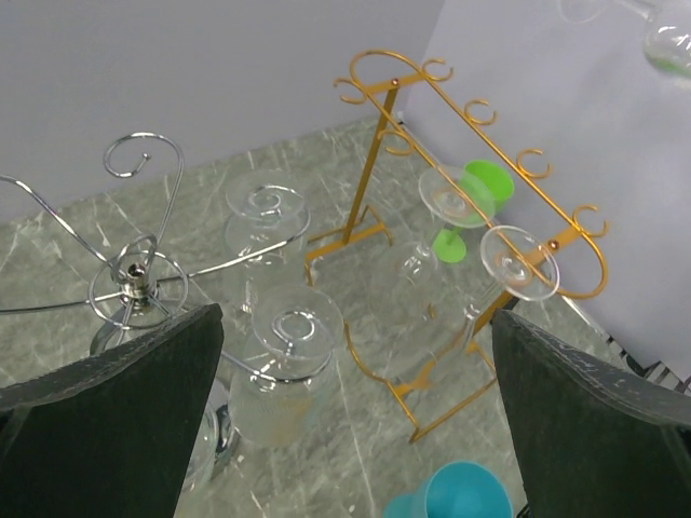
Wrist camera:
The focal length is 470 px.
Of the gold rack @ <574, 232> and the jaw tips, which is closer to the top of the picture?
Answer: the gold rack @ <574, 232>
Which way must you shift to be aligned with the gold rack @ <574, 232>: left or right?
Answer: right
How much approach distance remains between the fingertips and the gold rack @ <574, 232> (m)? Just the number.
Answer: 0.20
